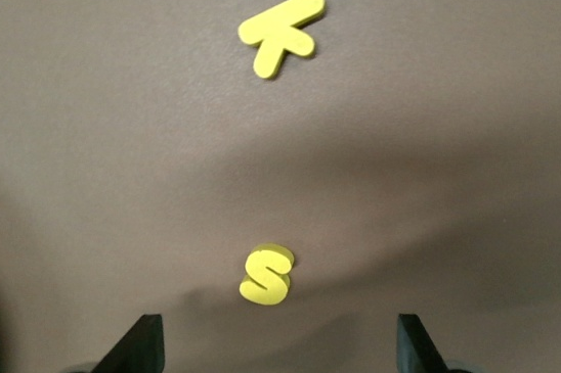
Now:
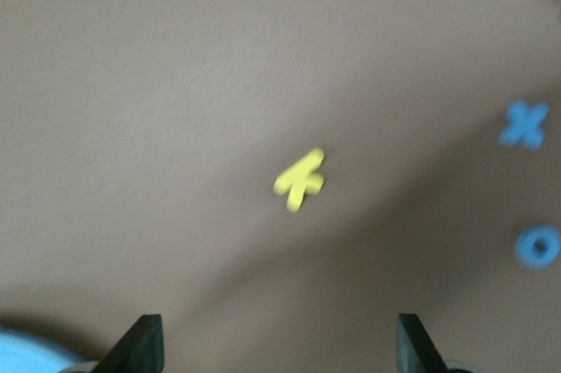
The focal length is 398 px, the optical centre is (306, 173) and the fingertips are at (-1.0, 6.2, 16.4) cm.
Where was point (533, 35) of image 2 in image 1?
out of view
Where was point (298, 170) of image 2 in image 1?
[278, 17]
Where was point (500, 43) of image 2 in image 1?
out of view
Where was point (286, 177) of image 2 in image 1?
[257, 23]
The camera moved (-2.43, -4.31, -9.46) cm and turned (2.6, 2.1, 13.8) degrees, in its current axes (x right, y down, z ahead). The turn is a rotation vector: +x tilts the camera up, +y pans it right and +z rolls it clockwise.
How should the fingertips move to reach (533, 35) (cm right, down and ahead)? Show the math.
Match in image 1: out of view, so can't triangulate
Depth ~ 24.0 cm
Right of the camera ~ 13.9 cm
Down from the camera ~ -8.4 cm
Offset = (right, down, depth) - fingertips = (13.9, -8.4, 24.0) - (-1.0, 6.2, 16.4) = (14.9, -14.6, 7.6) cm
If I closed now, would that point be between the fingertips? no
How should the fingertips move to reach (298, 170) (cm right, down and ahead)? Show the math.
Match in image 1: (278, 17)
Lens distortion: small
Corrected for the turn = (278, 17) rotated by (-2.6, -2.1, -13.8) degrees = (230, 49)
Disparity in y = 49 - 170 = -121 px
Pixels from centre = 49 - 173 = -124 px
Depth = (focal length * move down - pixels from centre * move ahead) / disparity = (398 * (-4.31) - (-124) * (-9.46)) / (-121) = (-1715.38 - 1173.04) / (-121) = -2888.42 / (-121) = 23.9 cm
Right of the camera = (x - centre x) * depth / focal length = (298 - 306) * 23.9 / 398 = -0.5 cm
Down from the camera = (y - centre y) * depth / focal length = (170 - 173) * 23.9 / 398 = -0.2 cm
Offset = (right, down, depth) - fingertips = (-0.5, -0.2, 23.9) - (-1.0, 6.2, 16.4) = (0.5, -6.4, 7.5) cm
If I closed now, would that point be between the fingertips? no
